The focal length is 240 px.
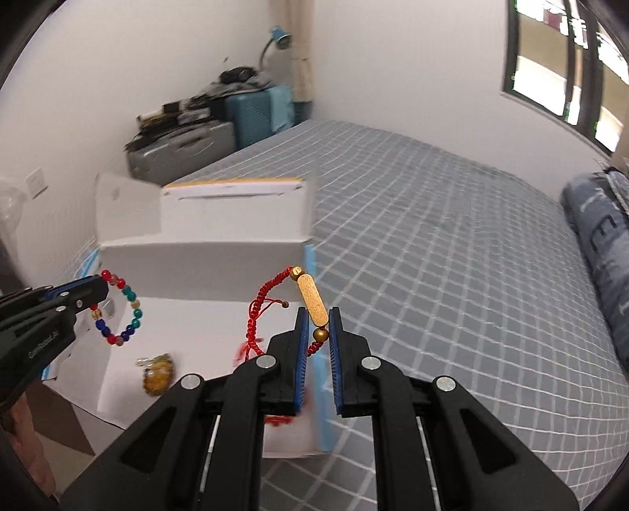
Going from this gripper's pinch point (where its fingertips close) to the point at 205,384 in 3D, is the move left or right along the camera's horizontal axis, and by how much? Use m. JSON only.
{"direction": "left", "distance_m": 0.040}

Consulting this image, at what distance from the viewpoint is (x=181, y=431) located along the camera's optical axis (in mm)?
44

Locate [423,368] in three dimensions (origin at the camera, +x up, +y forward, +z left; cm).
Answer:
(-15.8, 29.2, -14.3)

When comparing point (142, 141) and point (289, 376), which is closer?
point (289, 376)

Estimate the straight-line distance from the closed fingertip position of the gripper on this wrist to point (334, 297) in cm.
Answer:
25.8

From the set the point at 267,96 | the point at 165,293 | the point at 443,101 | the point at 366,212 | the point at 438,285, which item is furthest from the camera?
the point at 267,96

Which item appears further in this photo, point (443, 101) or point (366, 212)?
point (443, 101)

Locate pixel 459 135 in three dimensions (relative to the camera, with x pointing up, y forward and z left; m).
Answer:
(0.568, 0.897, -0.645)

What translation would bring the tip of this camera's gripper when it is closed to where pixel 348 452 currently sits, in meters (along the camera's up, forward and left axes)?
(-0.189, 0.080, -0.029)

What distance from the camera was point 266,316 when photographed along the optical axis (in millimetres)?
347

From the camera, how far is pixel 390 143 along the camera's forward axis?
975 millimetres

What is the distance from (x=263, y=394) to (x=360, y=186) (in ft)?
2.36

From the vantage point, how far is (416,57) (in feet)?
2.54

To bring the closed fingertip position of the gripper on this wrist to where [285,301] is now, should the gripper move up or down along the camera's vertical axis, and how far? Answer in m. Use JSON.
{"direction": "down", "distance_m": 0.033}

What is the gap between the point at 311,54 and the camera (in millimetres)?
975

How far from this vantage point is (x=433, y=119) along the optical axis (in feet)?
3.03

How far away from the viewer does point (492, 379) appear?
10.54 inches

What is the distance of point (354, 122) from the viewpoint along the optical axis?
3.744ft

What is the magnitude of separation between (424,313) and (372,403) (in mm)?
346

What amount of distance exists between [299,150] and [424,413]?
984 millimetres

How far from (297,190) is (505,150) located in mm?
1014

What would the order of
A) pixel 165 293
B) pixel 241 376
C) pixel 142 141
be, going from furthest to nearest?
1. pixel 142 141
2. pixel 165 293
3. pixel 241 376

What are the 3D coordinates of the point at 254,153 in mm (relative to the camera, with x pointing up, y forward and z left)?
(412, 880, 269)

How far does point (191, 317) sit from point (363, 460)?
0.31 meters

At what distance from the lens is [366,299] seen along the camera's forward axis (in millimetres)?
388

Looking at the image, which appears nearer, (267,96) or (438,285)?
(438,285)

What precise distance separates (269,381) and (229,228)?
47.4 cm
